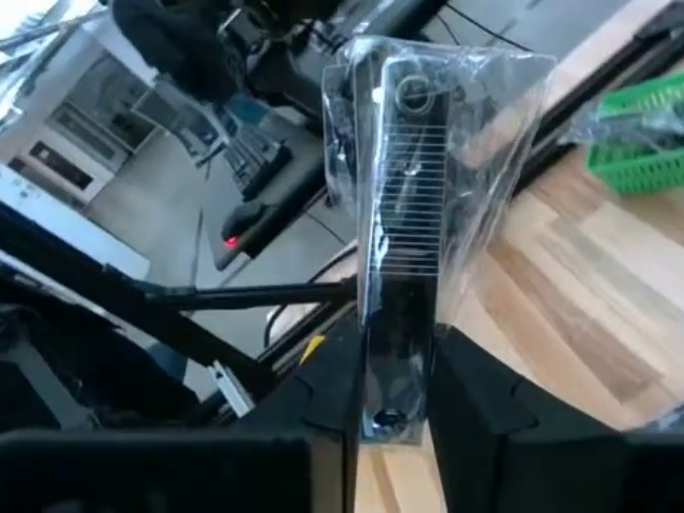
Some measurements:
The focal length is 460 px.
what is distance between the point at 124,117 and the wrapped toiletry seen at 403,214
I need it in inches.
211.3
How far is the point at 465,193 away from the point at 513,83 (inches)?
0.9
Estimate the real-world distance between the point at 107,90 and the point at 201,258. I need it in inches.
95.4
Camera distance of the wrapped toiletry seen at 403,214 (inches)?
3.5
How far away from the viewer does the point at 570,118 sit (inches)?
23.2
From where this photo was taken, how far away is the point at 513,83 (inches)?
3.4
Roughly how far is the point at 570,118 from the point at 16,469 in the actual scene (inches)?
26.3
